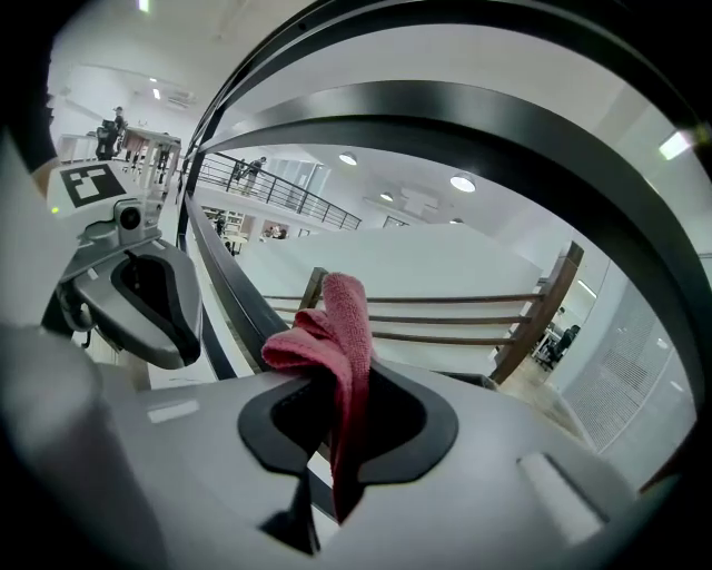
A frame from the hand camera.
Question: Given pixel (414, 335) and pixel (359, 272), return the one closer to the camera.
Answer: Should be pixel (414, 335).

Question: What's the depth to pixel (486, 277)?
Answer: Around 1.0 m.

Question: What's nearer the camera in this picture, pixel (454, 335) or pixel (264, 283)?
Answer: I'd say pixel (454, 335).

Question: Find the distance between pixel (367, 284) and the camera.
Answer: Approximately 1.5 m.

Question: Depth to pixel (458, 323), please.
Answer: Looks like 1.1 m.

